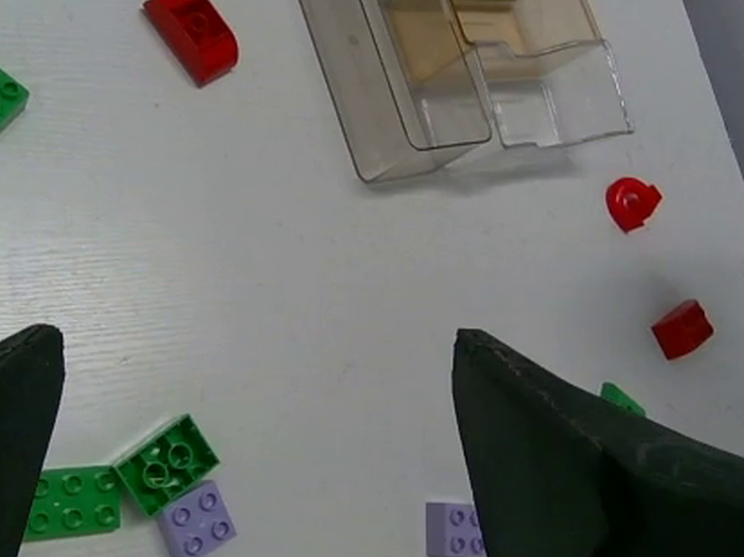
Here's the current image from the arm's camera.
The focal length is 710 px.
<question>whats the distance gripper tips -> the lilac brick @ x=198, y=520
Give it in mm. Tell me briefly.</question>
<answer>From the fingertips, the distance to the lilac brick @ x=198, y=520 comes to 244 millimeters.</answer>
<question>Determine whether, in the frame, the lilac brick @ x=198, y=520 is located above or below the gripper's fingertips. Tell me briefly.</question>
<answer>The lilac brick @ x=198, y=520 appears below the gripper's fingertips in the frame.</answer>
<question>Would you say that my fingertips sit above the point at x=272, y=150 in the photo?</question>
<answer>No.</answer>
